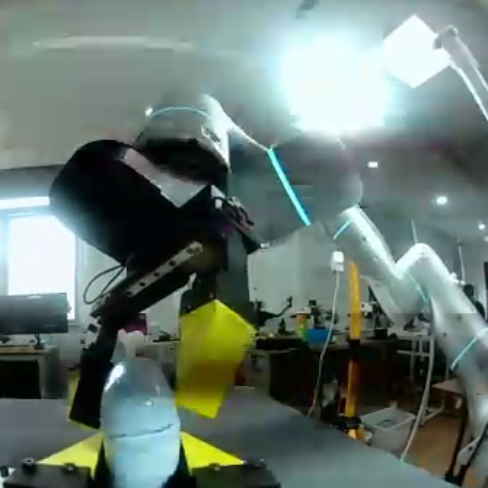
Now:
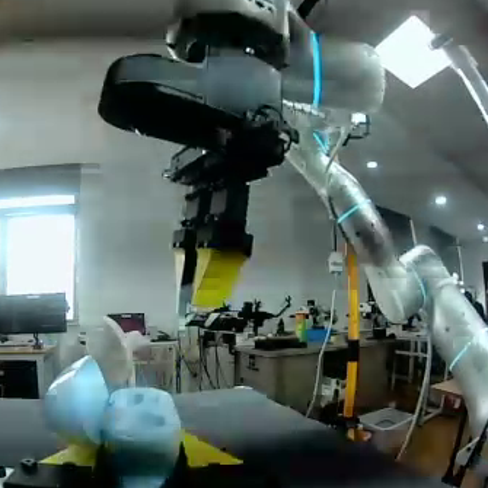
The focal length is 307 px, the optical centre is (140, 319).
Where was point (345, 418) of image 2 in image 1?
[346, 418]
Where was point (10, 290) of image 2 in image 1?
[12, 290]
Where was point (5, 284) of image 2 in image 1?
[6, 285]
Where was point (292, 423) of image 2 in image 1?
[293, 422]
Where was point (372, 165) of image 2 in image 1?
[373, 165]
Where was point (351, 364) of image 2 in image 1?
[353, 365]
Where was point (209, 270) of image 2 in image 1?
moved
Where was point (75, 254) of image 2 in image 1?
[76, 254]
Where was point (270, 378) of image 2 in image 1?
[272, 377]
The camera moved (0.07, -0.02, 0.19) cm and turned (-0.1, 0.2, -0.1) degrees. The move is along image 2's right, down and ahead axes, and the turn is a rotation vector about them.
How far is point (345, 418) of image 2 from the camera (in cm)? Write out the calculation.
In image 1: (346, 418)
Lens distortion: too large to triangulate
Depth by eye ≈ 84.8 cm
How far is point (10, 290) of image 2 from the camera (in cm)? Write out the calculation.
In image 1: (12, 290)
Lens distortion: too large to triangulate
Depth by eye ≈ 268.0 cm
